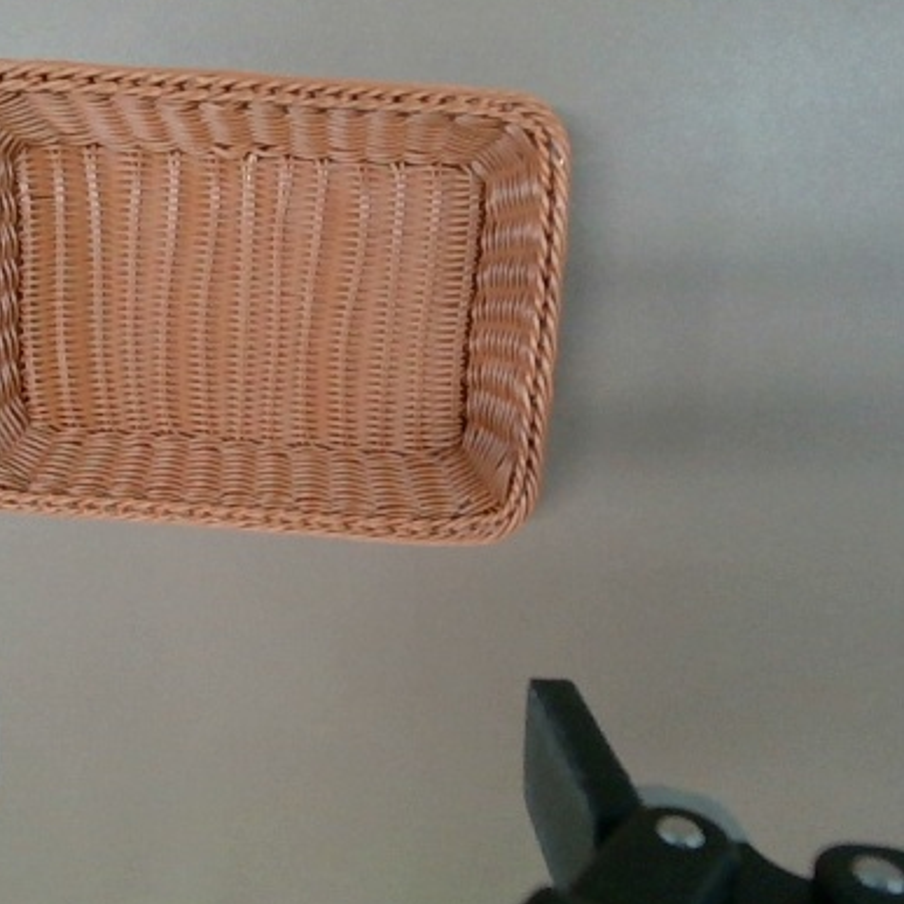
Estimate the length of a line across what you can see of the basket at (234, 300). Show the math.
True span ~ 24.3 cm
Edges: (218, 523), (247, 76)
Span in pixels = sqrt((247 - 218)**2 + (523 - 76)**2) = 448 px
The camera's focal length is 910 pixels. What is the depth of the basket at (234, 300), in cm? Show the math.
Depth = focal length * true span / span in pixels = 910 * 24.3 / 448 = 49.4 cm
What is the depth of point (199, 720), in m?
0.599
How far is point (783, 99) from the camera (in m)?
0.513
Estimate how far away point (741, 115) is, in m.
0.515
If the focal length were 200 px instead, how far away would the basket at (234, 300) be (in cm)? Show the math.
Depth = focal length * true span / span in pixels = 200 * 24.3 / 448 = 10.8 cm
